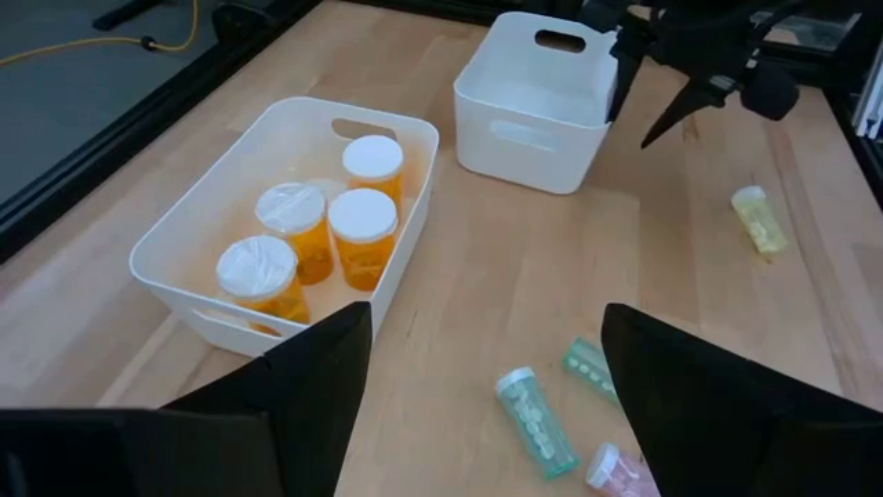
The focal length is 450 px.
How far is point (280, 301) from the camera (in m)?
0.267
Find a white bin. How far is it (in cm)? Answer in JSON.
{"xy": [531, 89], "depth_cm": 53.3}
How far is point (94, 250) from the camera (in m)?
0.353
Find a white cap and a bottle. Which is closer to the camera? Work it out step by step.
White cap: at (363, 218), depth ~ 29.4 cm
Bottle: at (255, 269), depth ~ 26.0 cm
Comparison: 26.0 < 29.4
Closer to the camera: bottle
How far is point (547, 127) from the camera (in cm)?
36.6
